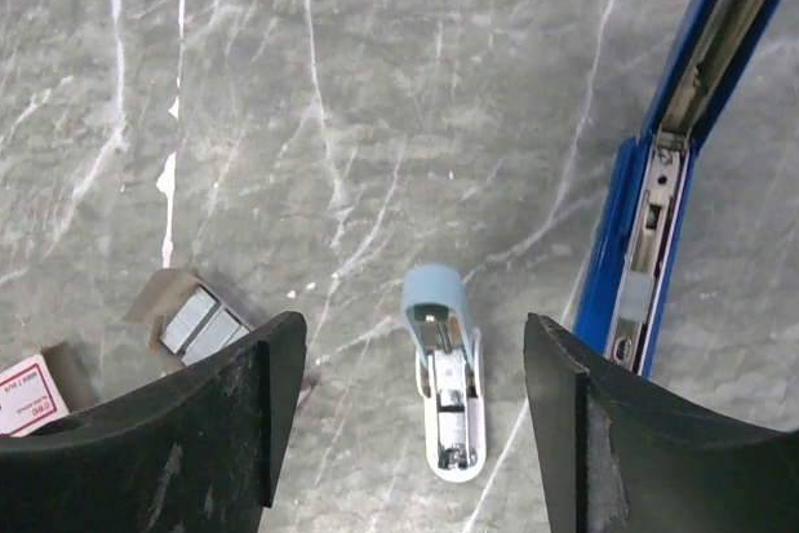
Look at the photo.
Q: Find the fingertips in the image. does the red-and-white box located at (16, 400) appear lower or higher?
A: lower
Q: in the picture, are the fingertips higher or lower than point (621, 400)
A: higher
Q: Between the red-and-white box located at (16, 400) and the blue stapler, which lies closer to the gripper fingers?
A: the blue stapler
